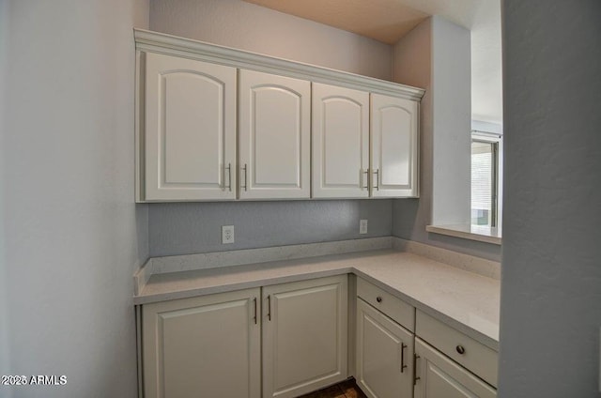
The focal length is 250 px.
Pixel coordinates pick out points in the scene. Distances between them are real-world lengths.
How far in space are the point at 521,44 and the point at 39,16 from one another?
0.94 metres

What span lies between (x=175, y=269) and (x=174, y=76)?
1099 millimetres

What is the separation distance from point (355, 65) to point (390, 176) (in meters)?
0.98

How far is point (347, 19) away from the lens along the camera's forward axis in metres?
1.91

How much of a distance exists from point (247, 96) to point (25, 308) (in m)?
1.25

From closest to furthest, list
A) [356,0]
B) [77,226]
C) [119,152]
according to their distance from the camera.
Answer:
[77,226]
[119,152]
[356,0]

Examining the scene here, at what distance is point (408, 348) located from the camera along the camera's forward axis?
1247 mm

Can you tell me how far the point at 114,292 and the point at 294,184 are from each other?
101cm

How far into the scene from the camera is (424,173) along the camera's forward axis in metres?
1.92

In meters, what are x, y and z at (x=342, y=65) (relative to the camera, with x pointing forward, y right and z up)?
(2.04, 0.34, 1.08)

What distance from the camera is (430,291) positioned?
1276mm

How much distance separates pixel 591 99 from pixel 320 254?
1.71 metres

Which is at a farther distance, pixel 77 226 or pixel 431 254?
pixel 431 254

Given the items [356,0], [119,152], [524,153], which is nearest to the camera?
[524,153]

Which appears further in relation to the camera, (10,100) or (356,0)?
(356,0)

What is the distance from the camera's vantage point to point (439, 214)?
1879mm

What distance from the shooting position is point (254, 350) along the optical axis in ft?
4.61

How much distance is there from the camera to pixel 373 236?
85.1 inches

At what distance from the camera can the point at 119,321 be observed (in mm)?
946

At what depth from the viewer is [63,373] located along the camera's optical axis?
593 millimetres

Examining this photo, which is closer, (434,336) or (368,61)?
(434,336)

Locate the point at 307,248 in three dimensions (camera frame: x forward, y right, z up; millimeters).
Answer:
(1901, 53, -370)

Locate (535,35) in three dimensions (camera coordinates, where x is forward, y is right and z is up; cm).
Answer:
(42, 39, 27)
